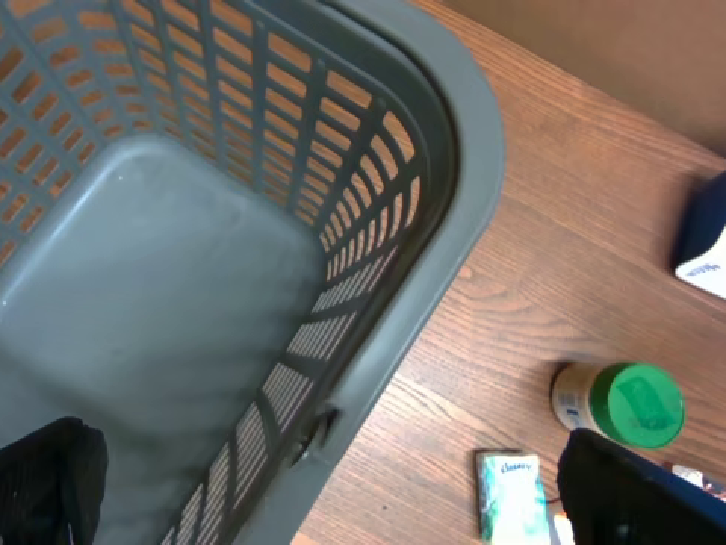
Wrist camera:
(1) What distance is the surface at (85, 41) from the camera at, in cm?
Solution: 29.7 centimeters.
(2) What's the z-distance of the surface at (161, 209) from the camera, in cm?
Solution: 42.0 centimeters.
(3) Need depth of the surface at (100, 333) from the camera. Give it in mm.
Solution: 394 millimeters.
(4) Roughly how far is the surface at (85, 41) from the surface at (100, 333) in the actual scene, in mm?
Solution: 225 millimeters.
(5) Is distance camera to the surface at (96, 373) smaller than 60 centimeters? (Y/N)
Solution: Y.
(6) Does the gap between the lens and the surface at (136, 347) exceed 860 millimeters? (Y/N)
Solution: N.
